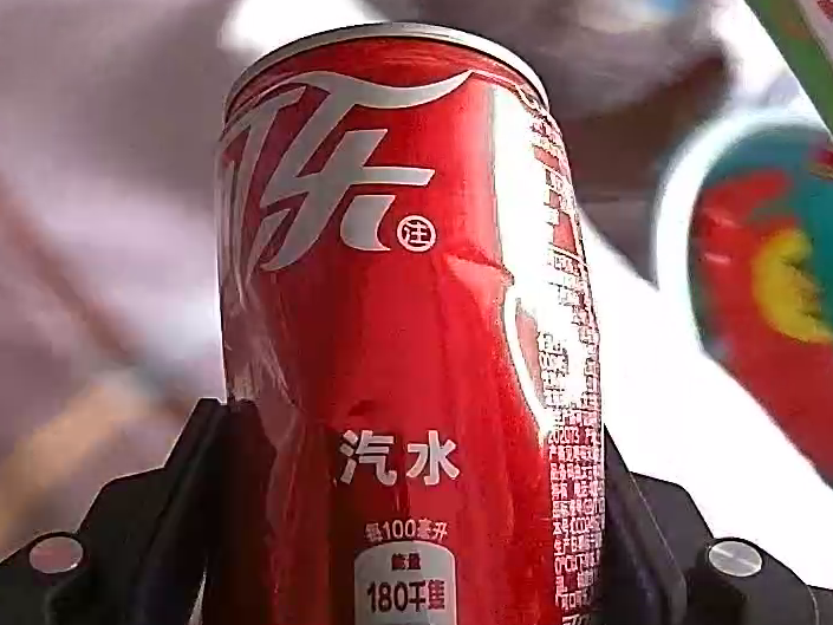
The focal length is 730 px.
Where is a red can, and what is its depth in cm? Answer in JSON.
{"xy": [401, 619], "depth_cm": 7.1}
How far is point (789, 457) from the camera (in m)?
0.21
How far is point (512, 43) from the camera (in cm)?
36.5
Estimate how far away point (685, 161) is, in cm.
33.8
